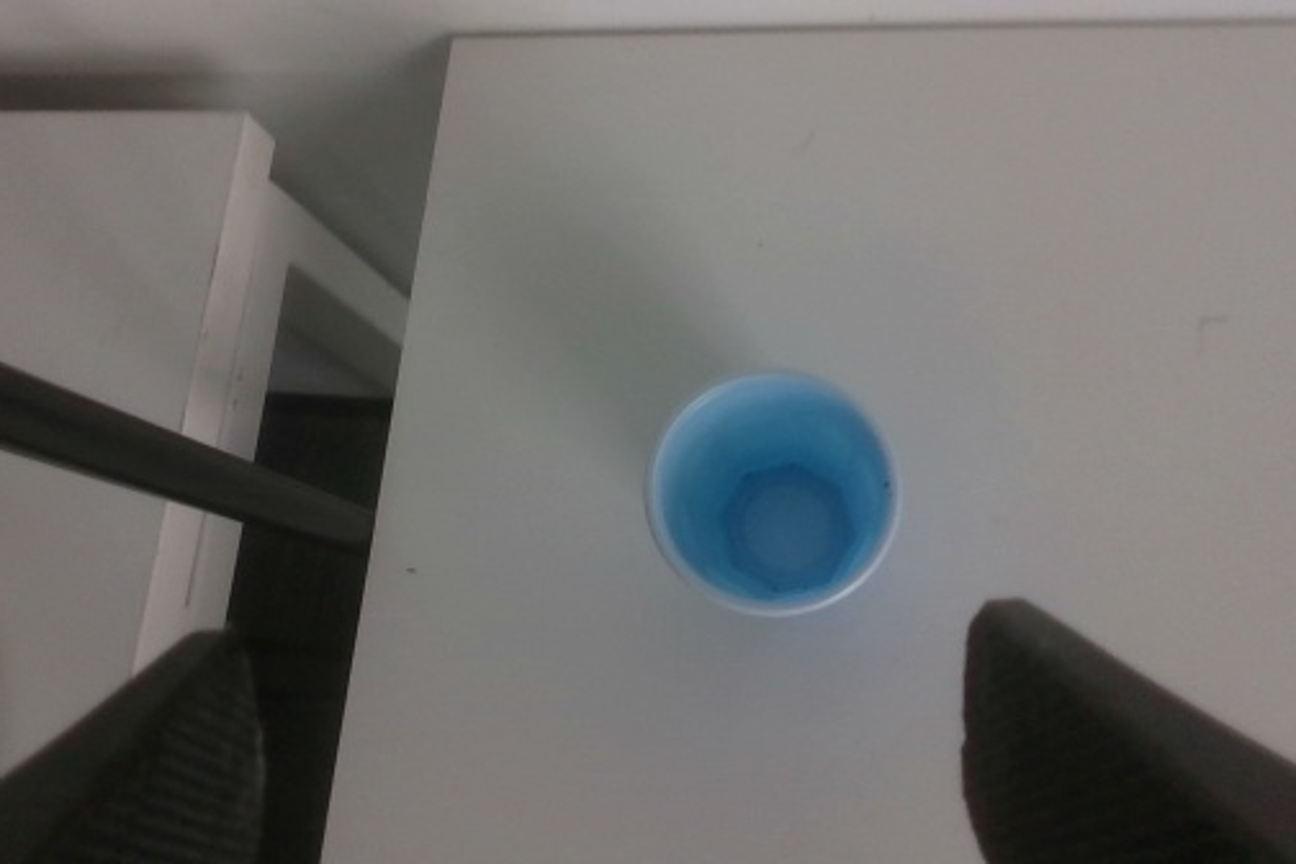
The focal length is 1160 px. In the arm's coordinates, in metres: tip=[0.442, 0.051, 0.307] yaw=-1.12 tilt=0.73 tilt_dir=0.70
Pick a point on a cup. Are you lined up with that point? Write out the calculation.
Cup: pixel (772, 495)
Where the gripper would land if it went straight down: (803, 750)
Offset right in the image ≈ -0.002 m
Offset up in the image ≈ 0.083 m
Image right, in the arm's axes = (cos(yaw), sin(yaw)) = (cos(-1.12), sin(-1.12)) = (0.436, -0.900)
Image up, in the arm's axes = (-sin(yaw), cos(yaw)) = (0.900, 0.436)
Move = offset right × image right + offset up × image up = -0.002 × (0.436, -0.900) + 0.083 × (0.900, 0.436) = (0.074, 0.038) m
New position = tip + move = (0.442, 0.051) + (0.074, 0.038) = (0.516, 0.089) m
Length of the move = √(0.074² + 0.038²) = 0.083 m
Lined up (within 0.02 m)? 0.083 ≥ 0.02, so no
